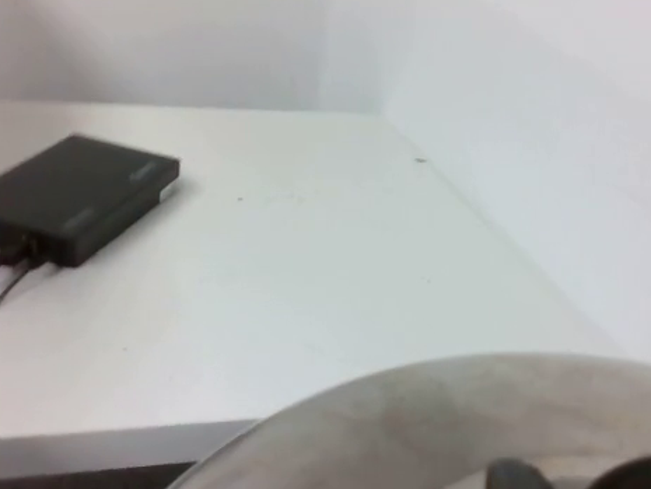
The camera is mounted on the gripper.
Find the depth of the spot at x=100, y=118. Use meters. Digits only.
0.982
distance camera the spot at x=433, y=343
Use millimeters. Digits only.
626
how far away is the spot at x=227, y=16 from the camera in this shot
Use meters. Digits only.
1.172
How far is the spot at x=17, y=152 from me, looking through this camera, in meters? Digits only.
0.865
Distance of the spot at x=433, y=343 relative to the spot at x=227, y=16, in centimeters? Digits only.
69.8
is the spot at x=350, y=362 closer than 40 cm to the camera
No.
